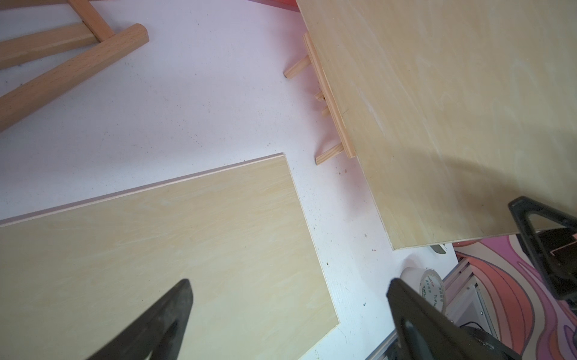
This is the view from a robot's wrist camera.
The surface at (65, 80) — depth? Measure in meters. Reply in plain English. In this image, the depth of the surface at (65, 80) is roughly 0.240 meters.
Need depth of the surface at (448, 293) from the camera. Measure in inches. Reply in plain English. Measured from the camera, the surface at (448, 293) is 20.5 inches away.
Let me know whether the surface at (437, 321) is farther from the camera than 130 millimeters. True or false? False
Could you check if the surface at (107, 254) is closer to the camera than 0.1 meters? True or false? False
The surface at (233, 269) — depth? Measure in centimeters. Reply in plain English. From the viewpoint of this photo, the surface at (233, 269) is 29.6 centimeters away.
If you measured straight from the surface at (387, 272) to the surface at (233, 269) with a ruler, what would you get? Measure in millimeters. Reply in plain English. The surface at (233, 269) lies at a distance from the surface at (387, 272) of about 334 millimeters.
